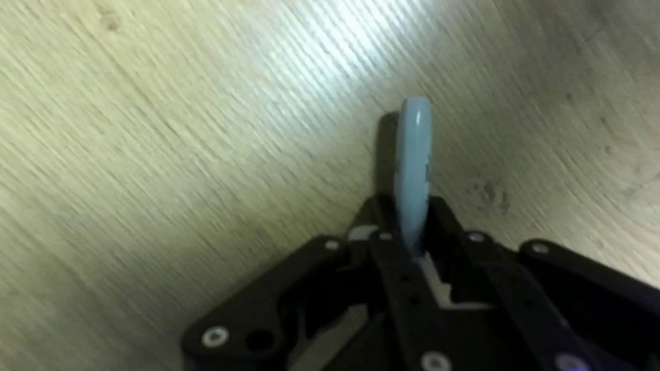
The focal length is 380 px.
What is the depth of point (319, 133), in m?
0.169
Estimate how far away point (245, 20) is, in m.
0.159
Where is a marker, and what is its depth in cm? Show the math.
Position in the image: (414, 149)
Edges: (394, 175), (429, 177)
Size in pixels = √((429 - 394)² + (177 - 175)²) = 35 px
Real size ≈ 1.4 cm
Depth = focal length · real size / size in pixels = 380 · 1.4 / 35 = 15.2 cm
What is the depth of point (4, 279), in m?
0.152
